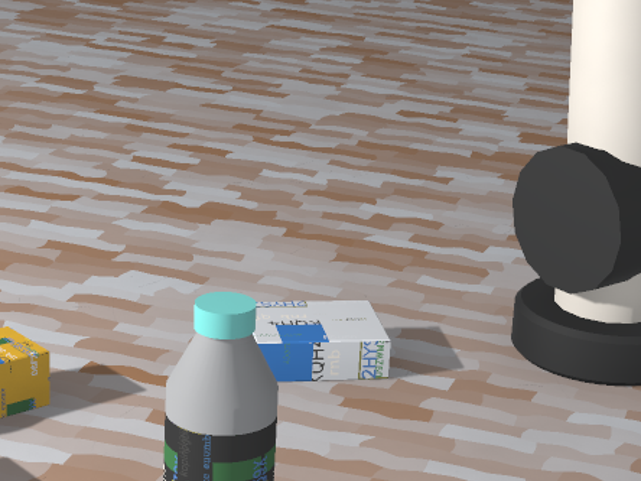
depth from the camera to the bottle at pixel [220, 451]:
0.885 m
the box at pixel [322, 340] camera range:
1.151 m
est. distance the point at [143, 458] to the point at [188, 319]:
0.212 m
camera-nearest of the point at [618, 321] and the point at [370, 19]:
The point at [618, 321]
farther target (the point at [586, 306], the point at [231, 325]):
The point at [586, 306]
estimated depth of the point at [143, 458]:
1.045 m
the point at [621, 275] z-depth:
1.158 m
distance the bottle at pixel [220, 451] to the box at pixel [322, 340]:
0.273 m
